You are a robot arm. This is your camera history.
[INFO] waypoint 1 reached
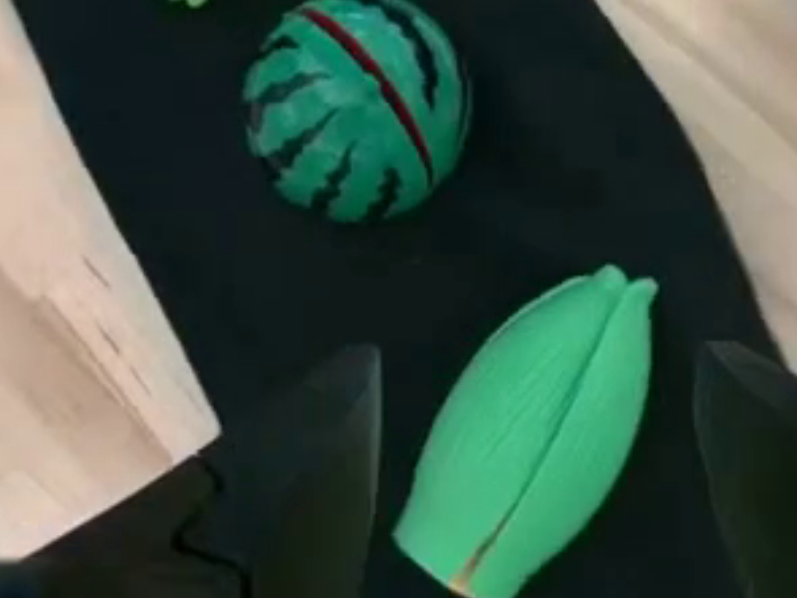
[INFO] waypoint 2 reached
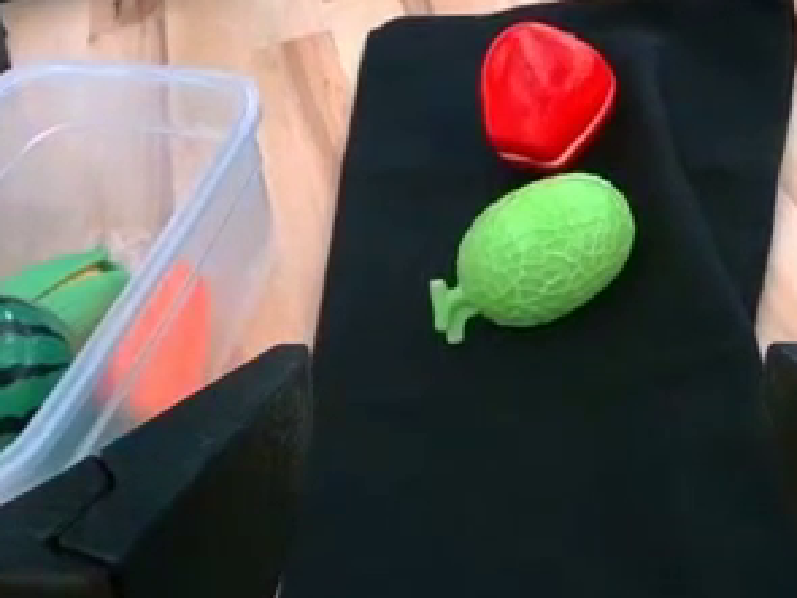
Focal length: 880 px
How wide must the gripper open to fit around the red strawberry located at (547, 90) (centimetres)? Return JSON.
{"value_cm": 5.8}
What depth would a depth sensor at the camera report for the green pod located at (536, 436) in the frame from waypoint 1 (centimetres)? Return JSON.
{"value_cm": 22.1}
